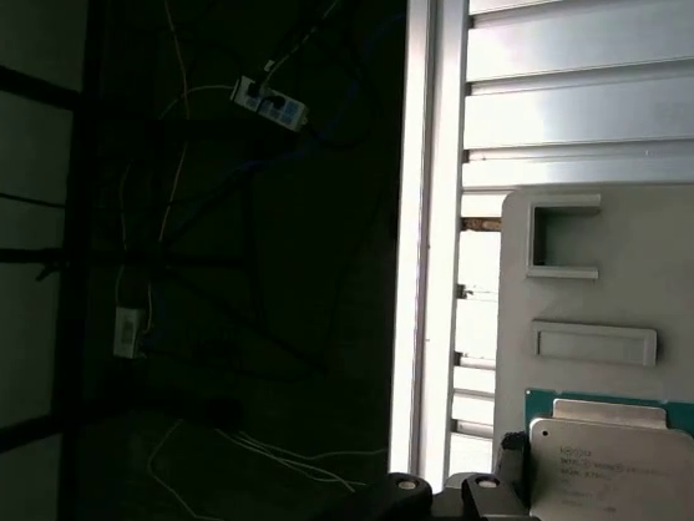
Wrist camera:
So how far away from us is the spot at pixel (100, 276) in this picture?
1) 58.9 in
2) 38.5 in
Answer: 1
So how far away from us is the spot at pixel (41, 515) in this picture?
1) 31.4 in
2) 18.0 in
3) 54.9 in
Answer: 3
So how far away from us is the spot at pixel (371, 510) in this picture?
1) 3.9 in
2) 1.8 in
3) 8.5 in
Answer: 1
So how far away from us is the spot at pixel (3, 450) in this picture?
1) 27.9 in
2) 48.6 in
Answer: 2
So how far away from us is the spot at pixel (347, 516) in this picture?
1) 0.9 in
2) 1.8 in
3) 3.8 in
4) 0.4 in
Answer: 3
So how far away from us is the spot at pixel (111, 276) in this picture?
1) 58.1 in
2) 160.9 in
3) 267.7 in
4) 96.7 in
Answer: 1
